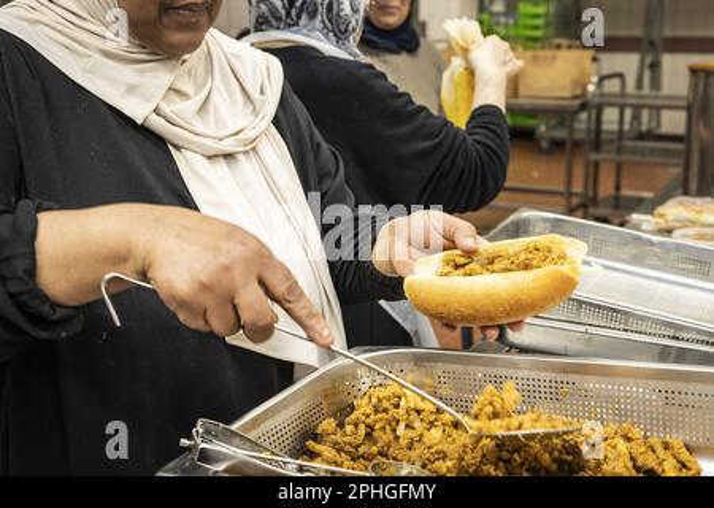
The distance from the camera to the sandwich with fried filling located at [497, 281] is 4.1 feet.
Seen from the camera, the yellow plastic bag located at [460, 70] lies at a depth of 6.4 feet.
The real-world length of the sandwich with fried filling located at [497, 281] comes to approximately 0.6 feet.
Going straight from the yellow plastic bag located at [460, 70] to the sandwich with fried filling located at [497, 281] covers 2.5 feet.
